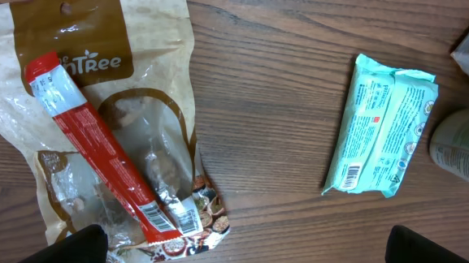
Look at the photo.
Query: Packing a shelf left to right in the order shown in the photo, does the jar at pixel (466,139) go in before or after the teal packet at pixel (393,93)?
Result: after
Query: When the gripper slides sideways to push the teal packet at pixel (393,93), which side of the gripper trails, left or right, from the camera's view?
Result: left
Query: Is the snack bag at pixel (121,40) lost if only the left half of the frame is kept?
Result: no
